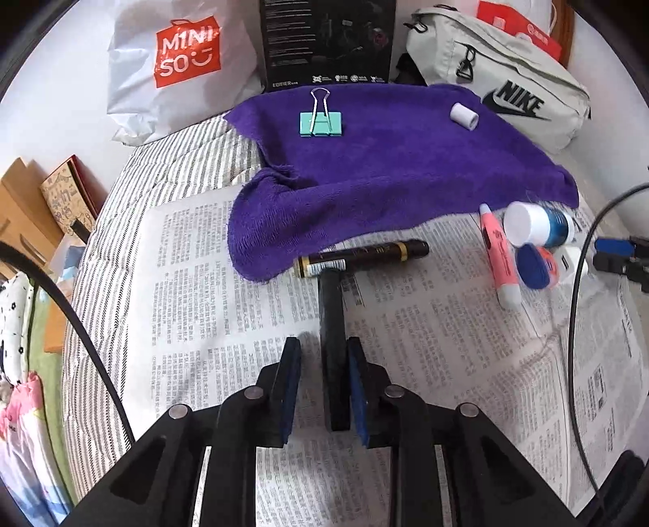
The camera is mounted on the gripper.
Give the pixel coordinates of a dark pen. column 365, row 258
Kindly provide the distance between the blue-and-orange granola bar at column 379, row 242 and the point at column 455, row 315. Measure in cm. Not found
